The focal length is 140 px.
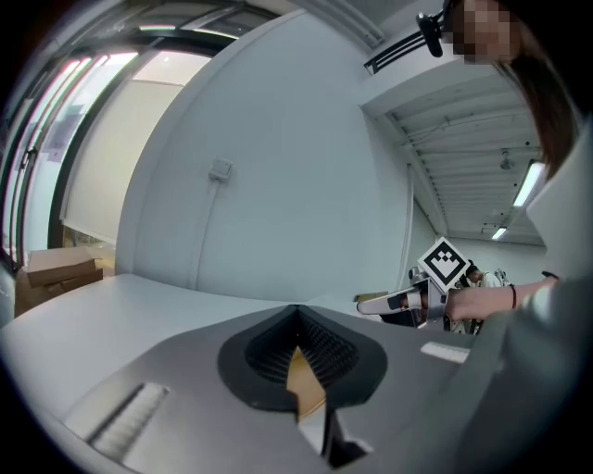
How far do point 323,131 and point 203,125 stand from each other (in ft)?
2.352

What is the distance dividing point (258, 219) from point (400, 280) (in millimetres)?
1641

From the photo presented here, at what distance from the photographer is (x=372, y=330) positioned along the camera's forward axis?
0.061 meters

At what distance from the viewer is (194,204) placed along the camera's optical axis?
0.503m

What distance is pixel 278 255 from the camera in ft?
2.260

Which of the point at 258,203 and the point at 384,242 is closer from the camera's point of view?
the point at 258,203

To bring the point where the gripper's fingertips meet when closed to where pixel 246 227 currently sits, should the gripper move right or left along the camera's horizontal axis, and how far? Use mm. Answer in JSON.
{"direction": "left", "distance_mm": 232}

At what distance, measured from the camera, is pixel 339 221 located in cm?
87.7

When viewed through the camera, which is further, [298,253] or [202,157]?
[298,253]

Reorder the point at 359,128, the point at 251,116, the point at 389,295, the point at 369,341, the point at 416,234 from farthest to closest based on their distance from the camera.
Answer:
the point at 416,234, the point at 359,128, the point at 251,116, the point at 389,295, the point at 369,341

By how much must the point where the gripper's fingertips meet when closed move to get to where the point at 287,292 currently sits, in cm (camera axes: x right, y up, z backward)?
(-5.0, -24.9, -60.9)

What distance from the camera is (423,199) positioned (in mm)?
2072

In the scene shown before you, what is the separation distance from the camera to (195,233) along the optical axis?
0.513 m

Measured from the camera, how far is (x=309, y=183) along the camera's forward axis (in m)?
0.760

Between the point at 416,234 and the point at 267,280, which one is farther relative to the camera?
the point at 416,234

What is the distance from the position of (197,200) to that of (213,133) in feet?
1.074

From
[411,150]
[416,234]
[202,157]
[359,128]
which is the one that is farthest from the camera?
[416,234]

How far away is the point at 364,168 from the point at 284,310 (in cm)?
122.7

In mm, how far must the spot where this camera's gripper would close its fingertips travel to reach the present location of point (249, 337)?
61

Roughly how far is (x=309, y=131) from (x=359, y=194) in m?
0.568

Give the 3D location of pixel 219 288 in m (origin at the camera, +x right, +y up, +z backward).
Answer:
(-0.342, -0.236, -0.561)

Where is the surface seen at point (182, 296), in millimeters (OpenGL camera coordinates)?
(-407, -221, -403)

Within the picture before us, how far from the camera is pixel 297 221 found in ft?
2.409

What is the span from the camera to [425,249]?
241.9cm

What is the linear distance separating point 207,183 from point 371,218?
1126mm

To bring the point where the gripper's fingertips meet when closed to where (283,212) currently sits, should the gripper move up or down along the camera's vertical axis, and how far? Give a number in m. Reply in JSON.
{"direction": "up", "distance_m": 0.172}

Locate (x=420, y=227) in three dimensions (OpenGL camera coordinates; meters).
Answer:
(2.438, 0.171, -2.201)
